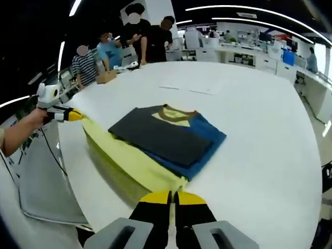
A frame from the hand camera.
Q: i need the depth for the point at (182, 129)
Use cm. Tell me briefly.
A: In this image, the depth of the point at (182, 129) is roughly 32.0cm.
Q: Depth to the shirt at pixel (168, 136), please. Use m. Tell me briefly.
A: The estimated depth of the shirt at pixel (168, 136) from the camera is 0.309m.
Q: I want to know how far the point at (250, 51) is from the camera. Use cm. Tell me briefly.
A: In this image, the depth of the point at (250, 51) is roughly 179.6cm.
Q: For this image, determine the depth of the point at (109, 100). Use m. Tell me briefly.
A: The z-distance from the camera to the point at (109, 100) is 0.651m.
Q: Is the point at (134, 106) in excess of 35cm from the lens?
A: Yes
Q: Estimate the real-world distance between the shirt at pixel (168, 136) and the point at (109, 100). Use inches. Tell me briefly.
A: As the crow flies, the shirt at pixel (168, 136) to the point at (109, 100) is 20.3in.
